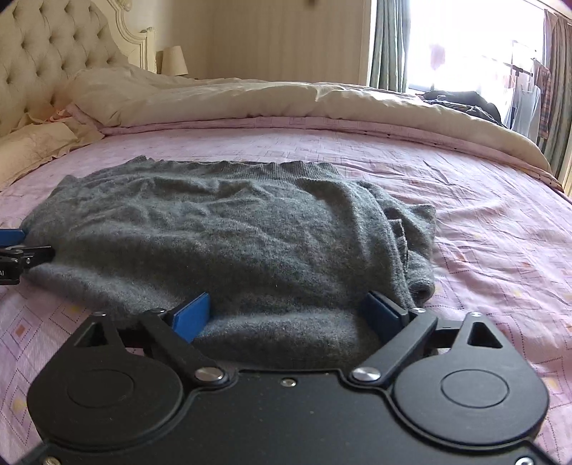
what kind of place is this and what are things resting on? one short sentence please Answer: it's a bedroom, and things are resting on a bed with a pinkish patterned sheet.
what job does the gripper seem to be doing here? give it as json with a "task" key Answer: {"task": "seems to be folding a piece of clothing"}
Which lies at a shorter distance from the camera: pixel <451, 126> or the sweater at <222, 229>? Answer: The sweater at <222, 229>
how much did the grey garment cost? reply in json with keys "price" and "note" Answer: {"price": null, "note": "can't tell the price from a photo"}
